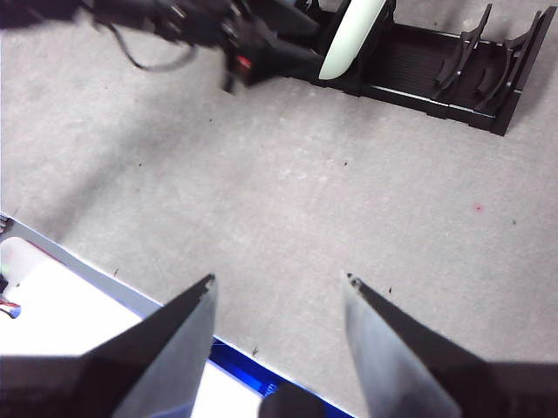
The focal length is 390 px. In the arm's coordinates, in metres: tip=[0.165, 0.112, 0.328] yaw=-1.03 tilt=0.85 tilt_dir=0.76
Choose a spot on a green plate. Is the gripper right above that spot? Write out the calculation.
Green plate: at (353, 35)
Where the gripper would land: (356, 370)
Error right in the picture: about 0.027 m
Error up in the picture: about 0.302 m
Picture right, in the arm's axes = (cos(yaw), sin(yaw)) = (cos(-1.03), sin(-1.03)) = (0.515, -0.857)
Picture up, in the arm's axes = (-sin(yaw), cos(yaw)) = (0.857, 0.515)
Move = error right * picture right + error up * picture up = 0.027 * (0.515, -0.857) + 0.302 * (0.857, 0.515) = (0.273, 0.132) m
Target = tip + move = (0.165, 0.112) + (0.273, 0.132) = (0.438, 0.244) m
Length of the move = sqrt(0.273^2 + 0.132^2) = 0.303 m
Lined up (within 0.02 m)? 0.303 >= 0.02, so no
